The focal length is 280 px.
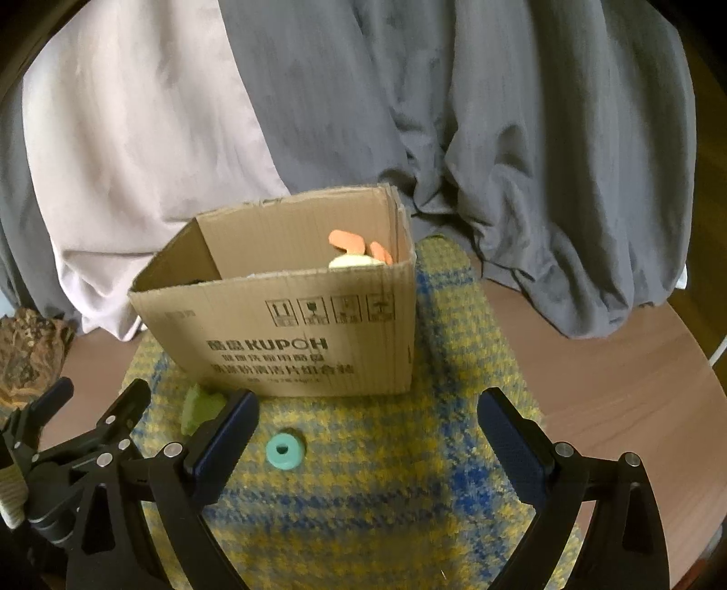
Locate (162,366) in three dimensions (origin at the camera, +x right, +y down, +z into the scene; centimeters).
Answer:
(-28.1, 7.6, 30.5)

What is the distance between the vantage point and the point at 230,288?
0.538 feet

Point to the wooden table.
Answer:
(636, 386)

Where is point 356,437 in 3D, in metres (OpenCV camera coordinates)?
(-0.010, 0.112, 0.230)

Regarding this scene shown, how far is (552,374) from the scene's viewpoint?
0.841 feet

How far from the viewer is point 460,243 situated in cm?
44.1

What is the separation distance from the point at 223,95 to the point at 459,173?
335 mm

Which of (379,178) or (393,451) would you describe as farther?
(379,178)

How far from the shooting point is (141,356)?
1.054ft

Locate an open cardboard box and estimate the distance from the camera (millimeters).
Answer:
(296, 341), 198 millimeters

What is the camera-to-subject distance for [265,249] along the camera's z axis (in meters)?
0.306

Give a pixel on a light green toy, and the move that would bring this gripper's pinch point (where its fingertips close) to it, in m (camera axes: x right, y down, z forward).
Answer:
[200,406], offset (-0.161, 0.056, 0.095)

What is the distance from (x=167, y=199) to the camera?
0.302 meters

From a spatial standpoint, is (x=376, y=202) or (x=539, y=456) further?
(x=376, y=202)

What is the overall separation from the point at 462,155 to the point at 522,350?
0.229 meters

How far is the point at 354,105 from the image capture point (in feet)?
0.809

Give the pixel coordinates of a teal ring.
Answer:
(284, 449)

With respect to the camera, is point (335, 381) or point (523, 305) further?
point (523, 305)

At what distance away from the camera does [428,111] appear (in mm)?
285

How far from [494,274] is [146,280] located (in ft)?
1.383

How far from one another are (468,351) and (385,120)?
0.898ft
